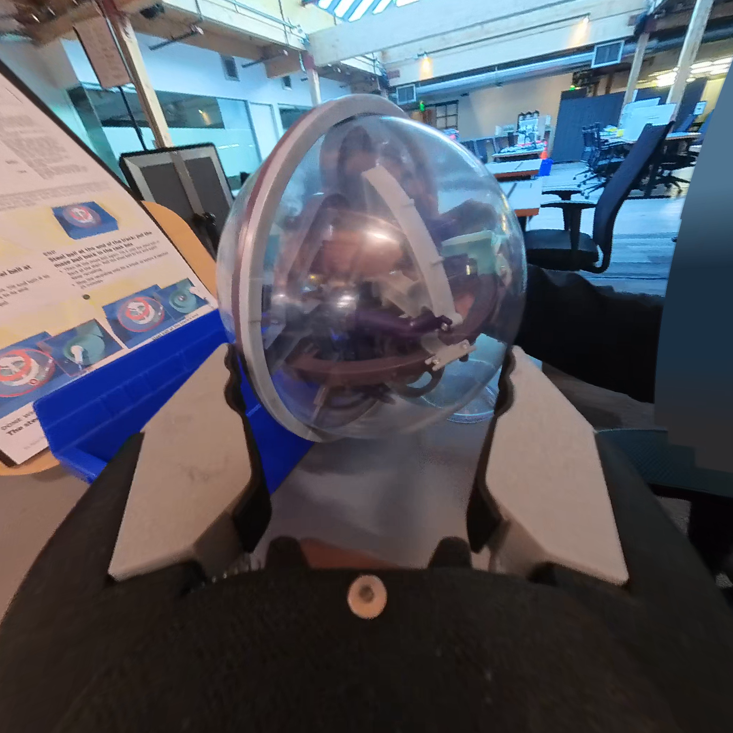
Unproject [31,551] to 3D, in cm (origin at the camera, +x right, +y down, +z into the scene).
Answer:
(-29.2, 16.0, 28.7)

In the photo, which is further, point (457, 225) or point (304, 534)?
point (304, 534)

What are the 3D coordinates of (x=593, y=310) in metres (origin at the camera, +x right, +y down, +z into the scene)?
(0.230, -0.057, 0.328)

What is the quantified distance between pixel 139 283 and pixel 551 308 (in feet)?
1.62

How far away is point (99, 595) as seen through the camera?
5.4 centimetres

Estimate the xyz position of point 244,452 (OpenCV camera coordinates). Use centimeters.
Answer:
(-2.9, 2.1, 7.9)

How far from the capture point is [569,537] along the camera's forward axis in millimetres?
61

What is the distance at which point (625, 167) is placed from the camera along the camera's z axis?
1667 millimetres

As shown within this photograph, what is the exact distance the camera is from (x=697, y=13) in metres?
4.50

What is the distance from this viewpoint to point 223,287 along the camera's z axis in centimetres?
12.4

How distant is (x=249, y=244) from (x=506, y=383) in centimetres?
9.2

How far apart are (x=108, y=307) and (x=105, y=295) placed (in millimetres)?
16

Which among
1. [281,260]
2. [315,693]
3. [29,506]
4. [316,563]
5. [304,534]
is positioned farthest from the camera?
[29,506]

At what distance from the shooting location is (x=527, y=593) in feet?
0.16

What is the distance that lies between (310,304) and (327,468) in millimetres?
247

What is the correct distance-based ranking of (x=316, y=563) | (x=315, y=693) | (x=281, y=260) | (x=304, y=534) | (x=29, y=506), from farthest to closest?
1. (x=29, y=506)
2. (x=304, y=534)
3. (x=316, y=563)
4. (x=281, y=260)
5. (x=315, y=693)

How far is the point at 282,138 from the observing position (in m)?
0.10

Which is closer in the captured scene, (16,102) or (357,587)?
(357,587)

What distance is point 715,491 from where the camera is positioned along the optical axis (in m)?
0.32

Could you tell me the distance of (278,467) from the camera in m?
0.30

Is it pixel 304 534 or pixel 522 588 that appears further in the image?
pixel 304 534

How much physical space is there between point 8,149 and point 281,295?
526 millimetres

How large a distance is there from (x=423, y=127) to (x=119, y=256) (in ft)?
1.48
